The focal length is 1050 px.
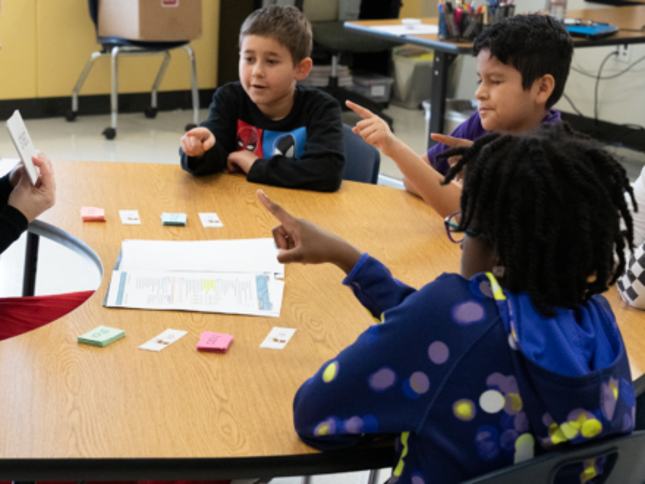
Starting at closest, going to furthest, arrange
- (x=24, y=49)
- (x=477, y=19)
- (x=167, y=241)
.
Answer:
(x=167, y=241), (x=477, y=19), (x=24, y=49)

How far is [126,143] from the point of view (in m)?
5.61

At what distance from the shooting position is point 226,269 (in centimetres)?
178

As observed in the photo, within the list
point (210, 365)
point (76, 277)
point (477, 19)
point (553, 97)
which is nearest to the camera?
point (210, 365)

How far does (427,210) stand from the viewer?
2.28 m

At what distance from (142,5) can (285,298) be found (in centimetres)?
416

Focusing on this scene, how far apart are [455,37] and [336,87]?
6.89 ft

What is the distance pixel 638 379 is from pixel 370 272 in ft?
1.36

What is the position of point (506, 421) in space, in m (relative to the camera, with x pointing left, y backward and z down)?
(-0.19, -1.11, 0.19)

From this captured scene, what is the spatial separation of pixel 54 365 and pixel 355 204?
3.46 feet

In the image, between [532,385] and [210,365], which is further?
[210,365]

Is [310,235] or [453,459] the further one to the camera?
[310,235]

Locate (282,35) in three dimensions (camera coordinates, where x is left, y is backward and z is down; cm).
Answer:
(9, -246, -47)

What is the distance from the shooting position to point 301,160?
2.39 m

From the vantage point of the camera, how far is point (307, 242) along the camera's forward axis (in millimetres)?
1446

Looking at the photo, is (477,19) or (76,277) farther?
(477,19)

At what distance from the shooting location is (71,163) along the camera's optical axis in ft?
8.18

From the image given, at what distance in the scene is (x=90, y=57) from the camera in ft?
20.2

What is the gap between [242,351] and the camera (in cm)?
146

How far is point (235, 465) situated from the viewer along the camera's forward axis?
1.17m

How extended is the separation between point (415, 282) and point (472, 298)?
0.65 meters

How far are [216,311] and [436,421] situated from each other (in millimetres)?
541

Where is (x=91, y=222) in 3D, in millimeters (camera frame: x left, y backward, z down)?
(447, -2029, -38)
